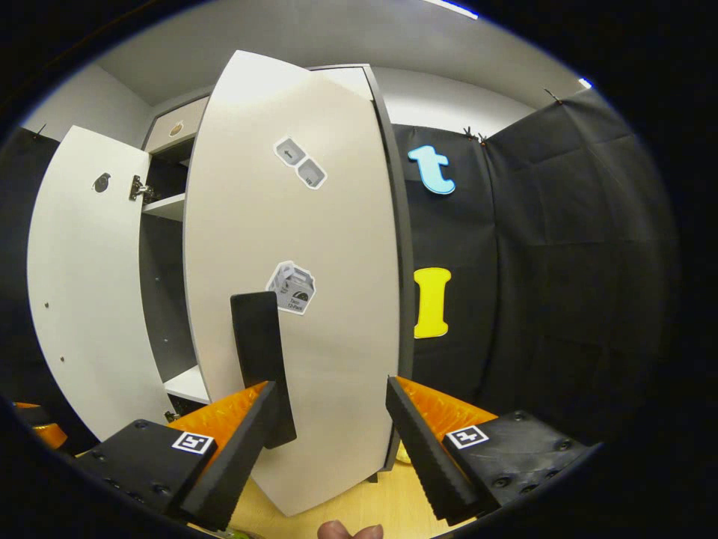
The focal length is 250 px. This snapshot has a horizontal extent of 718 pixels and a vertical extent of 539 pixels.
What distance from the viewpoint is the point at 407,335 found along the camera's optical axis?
1.044ft

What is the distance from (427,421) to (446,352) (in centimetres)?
99.5

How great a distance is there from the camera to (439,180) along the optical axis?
92.8 centimetres

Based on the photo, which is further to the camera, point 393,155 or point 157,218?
point 157,218

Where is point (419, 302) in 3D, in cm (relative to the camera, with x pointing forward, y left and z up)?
(93.3, -24.4, -14.8)

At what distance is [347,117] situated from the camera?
289 mm

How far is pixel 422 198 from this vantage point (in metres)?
0.938

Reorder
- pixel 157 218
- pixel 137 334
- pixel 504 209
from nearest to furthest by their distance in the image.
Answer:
pixel 137 334 → pixel 157 218 → pixel 504 209

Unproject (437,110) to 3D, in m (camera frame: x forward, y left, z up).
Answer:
(1.007, -0.479, 0.994)

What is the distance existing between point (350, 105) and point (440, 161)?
0.788 m

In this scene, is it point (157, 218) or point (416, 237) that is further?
point (416, 237)

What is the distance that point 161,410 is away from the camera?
286mm

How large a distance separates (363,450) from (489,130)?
164.9 cm

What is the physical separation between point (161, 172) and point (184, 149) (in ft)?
0.285

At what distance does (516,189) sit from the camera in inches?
32.53

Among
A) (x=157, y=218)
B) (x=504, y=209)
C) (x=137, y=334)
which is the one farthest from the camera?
(x=504, y=209)

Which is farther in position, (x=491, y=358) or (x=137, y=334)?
(x=491, y=358)

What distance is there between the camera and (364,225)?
0.974 ft

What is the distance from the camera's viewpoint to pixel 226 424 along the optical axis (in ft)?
0.246

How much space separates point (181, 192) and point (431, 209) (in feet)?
2.929

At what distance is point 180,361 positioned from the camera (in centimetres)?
42.0

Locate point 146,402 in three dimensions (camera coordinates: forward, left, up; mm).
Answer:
(256, 403, -302)

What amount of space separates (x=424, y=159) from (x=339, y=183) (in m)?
0.837
